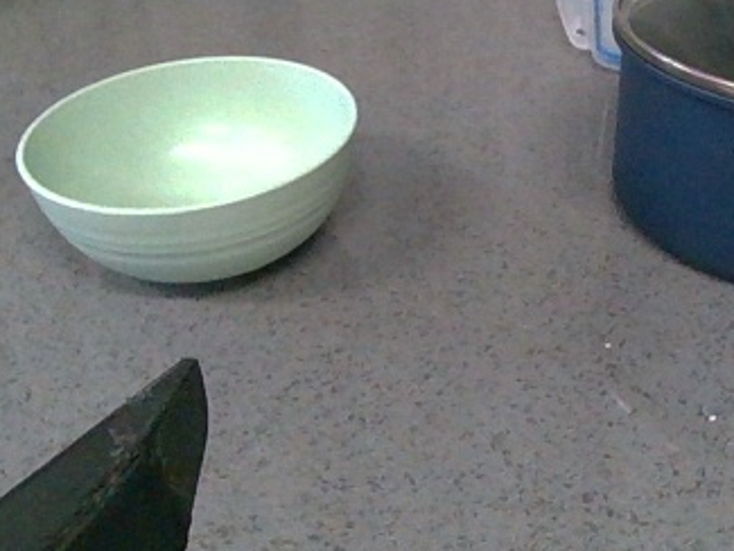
Farther one, point (717,391) or point (615,163)?

The more distant is point (615,163).

Need depth of point (558,527) from the camera.

275 mm or so.

How far off is point (653,91) from whoever took this picture?

345 mm, roughly.

Between point (245,473) and point (717,391), what's the distance?

Estimated: 164 mm.

